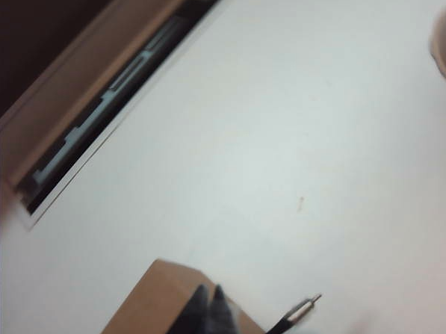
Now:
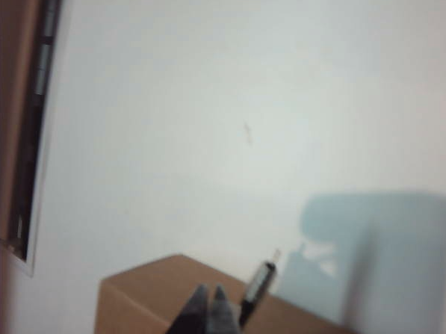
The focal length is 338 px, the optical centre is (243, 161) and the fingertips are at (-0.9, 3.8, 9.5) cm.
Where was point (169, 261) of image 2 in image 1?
[193, 271]
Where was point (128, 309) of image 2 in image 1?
[173, 290]
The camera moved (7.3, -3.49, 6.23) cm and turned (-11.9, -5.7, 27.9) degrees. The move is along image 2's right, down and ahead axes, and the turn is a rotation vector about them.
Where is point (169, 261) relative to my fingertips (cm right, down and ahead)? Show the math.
Match in image 1: (193, 271)
Lens distortion: small
Corrected for the turn = (193, 271) rotated by (11.9, 5.7, -27.9) degrees = (265, 202)
Disparity in x = 265 − 169 = 96 px
Pixels from centre = 265 − 243 = 22 px
Depth = (focal length × move right − pixels from centre × move ahead) ÷ disparity = (338 × 7.3 − 22 × 6.23) ÷ 96 = (2467.4 − 137.06) ÷ 96 = 2330.34 ÷ 96 = 24.3 cm
Right of the camera = (x − centre x) × depth ÷ focal length = (169 − 243) × 24.3 ÷ 338 = -5.3 cm
Down from the camera = (y − centre y) × depth ÷ focal length = (261 − 161) × 24.3 ÷ 338 = 7.2 cm
Offset = (right, down, depth) − fingertips = (-5.3, 7.2, 24.3) − (-0.9, 3.8, 9.5) = (-4.4, 3.4, 14.8) cm
Between the fingers? no
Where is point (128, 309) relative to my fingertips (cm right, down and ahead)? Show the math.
Match in image 1: (173, 290)
Lens distortion: small
Corrected for the turn = (173, 290) rotated by (11.9, 5.7, -27.9) degrees = (257, 225)
Disparity in x = 257 − 128 = 129 px
Pixels from centre = 257 − 243 = 14 px
Depth = (focal length × move right − pixels from centre × move ahead) ÷ disparity = (338 × 7.3 − 14 × 6.23) ÷ 129 = (2467.4 − 87.22) ÷ 129 = 2380.18 ÷ 129 = 18.5 cm
Right of the camera = (x − centre x) × depth ÷ focal length = (128 − 243) × 18.5 ÷ 338 = -6.3 cm
Down from the camera = (y − centre y) × depth ÷ focal length = (309 − 161) × 18.5 ÷ 338 = 8.1 cm
Offset = (right, down, depth) − fingertips = (-6.3, 8.1, 18.5) − (-0.9, 3.8, 9.5) = (-5.4, 4.3, 9.0) cm
Between the fingers? no
